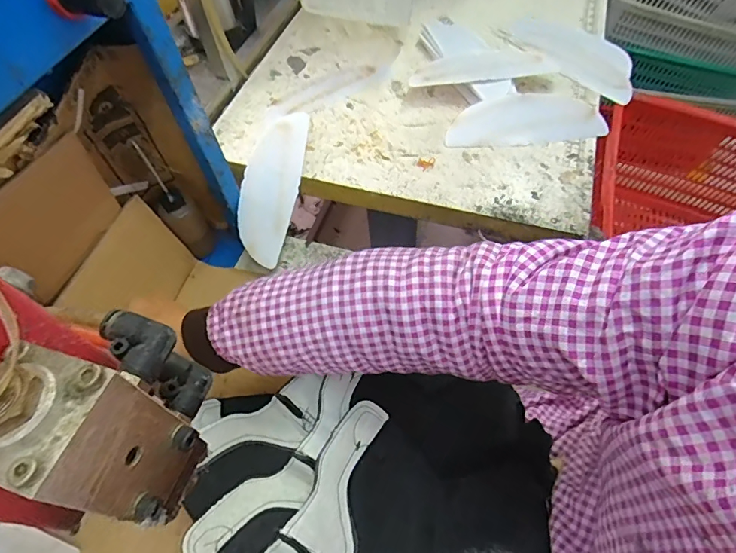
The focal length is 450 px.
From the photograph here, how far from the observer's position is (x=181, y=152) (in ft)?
1.767

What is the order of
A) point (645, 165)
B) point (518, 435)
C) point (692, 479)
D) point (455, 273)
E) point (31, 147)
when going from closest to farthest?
point (692, 479) < point (455, 273) < point (31, 147) < point (518, 435) < point (645, 165)

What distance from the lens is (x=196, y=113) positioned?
470mm

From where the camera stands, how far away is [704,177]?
3.227ft

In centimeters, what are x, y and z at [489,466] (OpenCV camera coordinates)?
(11.9, 18.6, 43.7)

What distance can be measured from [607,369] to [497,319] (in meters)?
0.070

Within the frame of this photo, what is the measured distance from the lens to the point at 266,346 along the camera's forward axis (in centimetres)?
37.1

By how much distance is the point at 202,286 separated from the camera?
0.593m

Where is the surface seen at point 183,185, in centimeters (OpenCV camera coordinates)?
(-24.0, -11.8, 58.1)

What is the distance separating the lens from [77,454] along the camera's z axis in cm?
11.8

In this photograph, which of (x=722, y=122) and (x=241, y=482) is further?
(x=722, y=122)

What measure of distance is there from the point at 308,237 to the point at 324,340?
1187 mm

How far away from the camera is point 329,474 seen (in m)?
0.378

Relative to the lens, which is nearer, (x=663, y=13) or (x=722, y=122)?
(x=722, y=122)

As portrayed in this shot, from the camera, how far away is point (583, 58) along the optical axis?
0.684 m

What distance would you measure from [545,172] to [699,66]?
97.3 centimetres

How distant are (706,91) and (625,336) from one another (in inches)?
55.76

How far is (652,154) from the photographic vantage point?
38.06 inches

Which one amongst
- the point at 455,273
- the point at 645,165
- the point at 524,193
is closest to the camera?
the point at 455,273

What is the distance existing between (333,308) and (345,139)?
0.365 metres

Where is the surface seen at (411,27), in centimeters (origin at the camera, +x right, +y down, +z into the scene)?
(7.5, -42.9, 77.2)

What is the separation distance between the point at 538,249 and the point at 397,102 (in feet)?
1.492

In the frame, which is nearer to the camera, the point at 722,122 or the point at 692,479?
the point at 692,479
